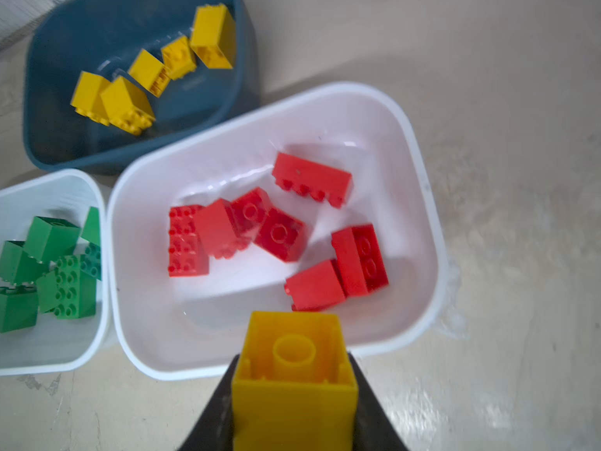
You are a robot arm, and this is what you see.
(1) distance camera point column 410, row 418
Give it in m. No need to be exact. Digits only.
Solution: 0.21
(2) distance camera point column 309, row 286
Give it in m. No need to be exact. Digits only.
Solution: 0.21
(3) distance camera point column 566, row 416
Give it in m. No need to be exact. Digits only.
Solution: 0.19
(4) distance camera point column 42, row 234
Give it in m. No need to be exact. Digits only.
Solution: 0.28
